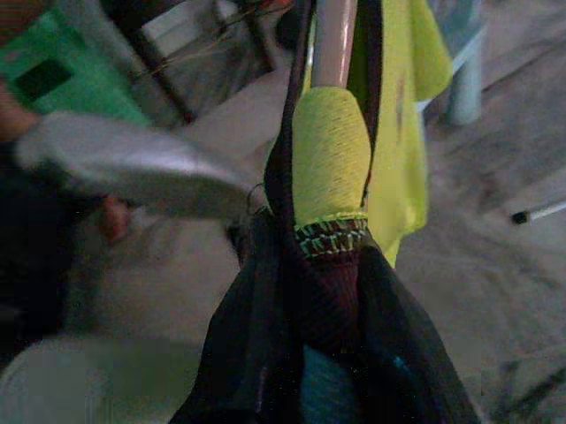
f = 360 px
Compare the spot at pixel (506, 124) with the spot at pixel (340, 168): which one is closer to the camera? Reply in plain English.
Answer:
From the camera's viewpoint, the closer of the spot at pixel (506, 124) and the spot at pixel (340, 168) is the spot at pixel (340, 168).
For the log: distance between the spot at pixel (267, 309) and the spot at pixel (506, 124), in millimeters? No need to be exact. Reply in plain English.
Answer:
The segment joining the spot at pixel (267, 309) and the spot at pixel (506, 124) has a length of 1114 mm.
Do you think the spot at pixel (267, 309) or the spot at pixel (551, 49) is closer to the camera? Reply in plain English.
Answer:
The spot at pixel (267, 309) and the spot at pixel (551, 49) differ in depth, and the closer of them is the spot at pixel (267, 309).
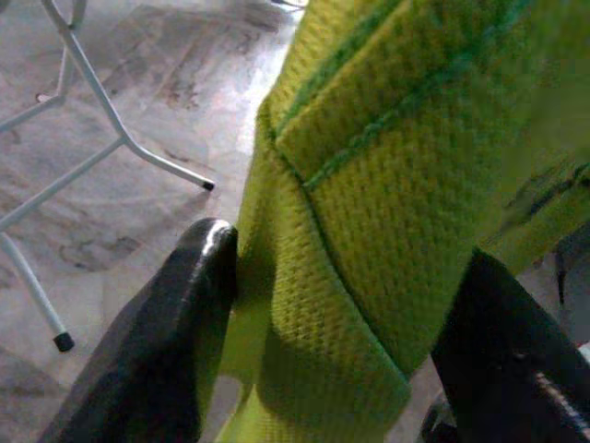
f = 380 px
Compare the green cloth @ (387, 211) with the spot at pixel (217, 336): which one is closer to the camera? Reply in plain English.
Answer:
From the camera's viewpoint, the closer of the green cloth @ (387, 211) and the spot at pixel (217, 336) is the green cloth @ (387, 211).
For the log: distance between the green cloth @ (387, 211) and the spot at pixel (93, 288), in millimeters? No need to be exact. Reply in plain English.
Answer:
The segment joining the green cloth @ (387, 211) and the spot at pixel (93, 288) has a length of 885 mm.
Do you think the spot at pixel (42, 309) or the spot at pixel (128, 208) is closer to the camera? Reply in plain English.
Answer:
The spot at pixel (42, 309) and the spot at pixel (128, 208) differ in depth, and the closer of them is the spot at pixel (42, 309).
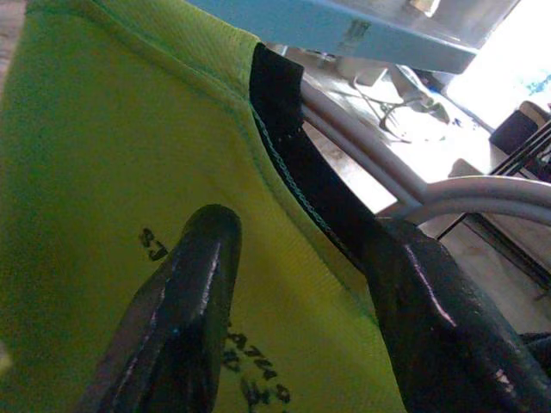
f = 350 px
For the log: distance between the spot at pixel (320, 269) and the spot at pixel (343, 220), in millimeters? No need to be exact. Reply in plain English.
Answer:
The segment joining the spot at pixel (320, 269) and the spot at pixel (343, 220) has a length of 16 mm.
